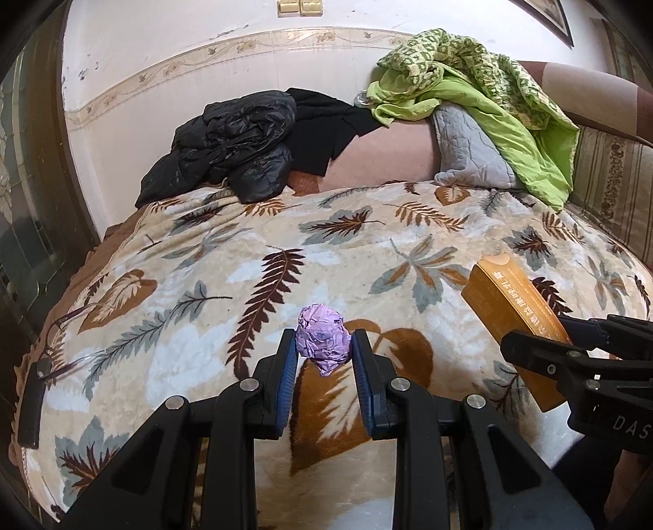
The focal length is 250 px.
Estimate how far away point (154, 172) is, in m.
0.61
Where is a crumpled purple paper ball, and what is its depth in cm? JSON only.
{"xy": [323, 343], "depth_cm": 10.6}
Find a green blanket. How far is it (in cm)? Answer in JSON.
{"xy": [489, 89], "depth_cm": 54.1}
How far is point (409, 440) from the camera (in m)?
0.05
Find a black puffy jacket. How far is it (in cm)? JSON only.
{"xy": [229, 147], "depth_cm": 55.5}
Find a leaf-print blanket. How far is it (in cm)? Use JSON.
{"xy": [347, 244], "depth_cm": 38.5}
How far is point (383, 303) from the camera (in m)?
0.28
